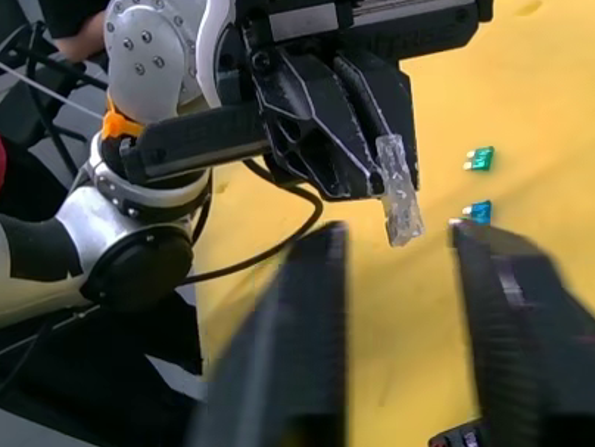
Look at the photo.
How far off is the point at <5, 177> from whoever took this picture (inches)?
36.1 inches
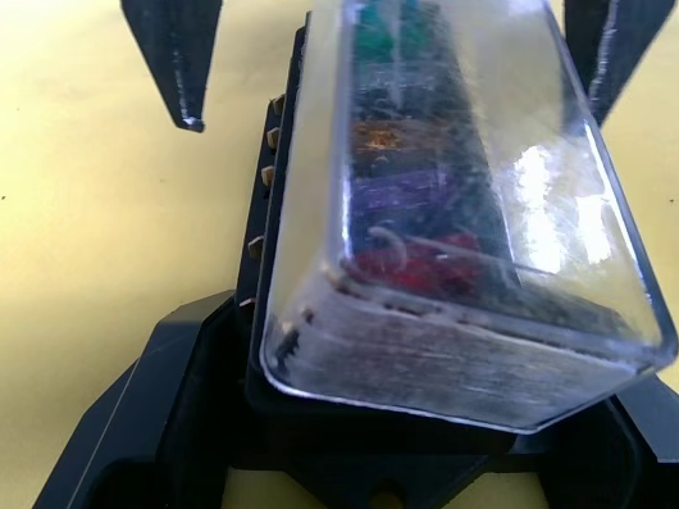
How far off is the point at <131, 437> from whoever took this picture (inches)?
2.2 inches
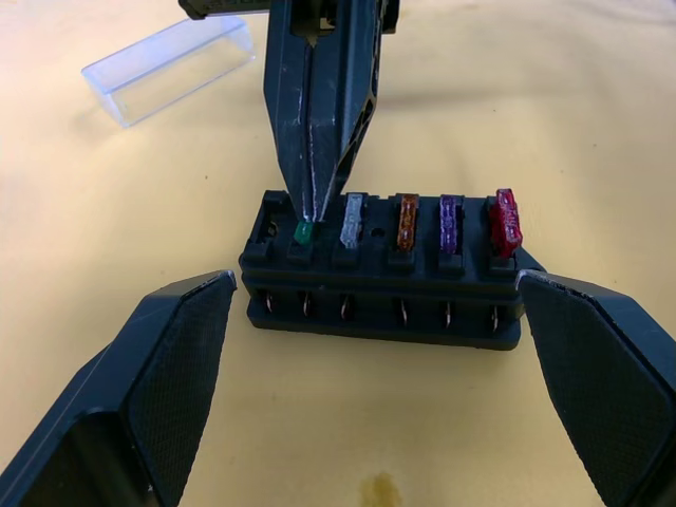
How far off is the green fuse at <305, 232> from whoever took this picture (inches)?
5.3 inches
